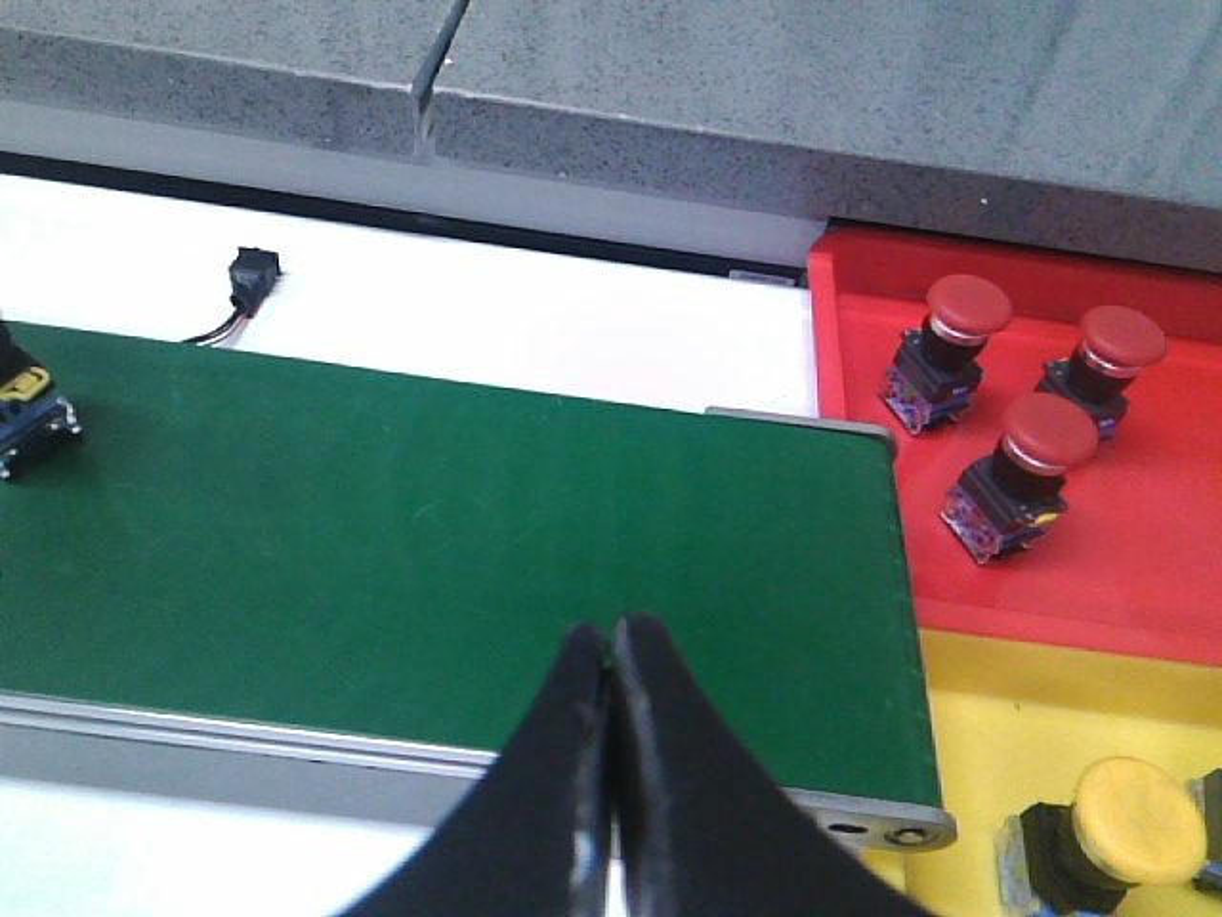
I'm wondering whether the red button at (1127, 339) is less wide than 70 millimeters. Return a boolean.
True
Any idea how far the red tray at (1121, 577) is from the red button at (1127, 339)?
107 millimeters
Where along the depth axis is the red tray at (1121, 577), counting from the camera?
427 millimeters
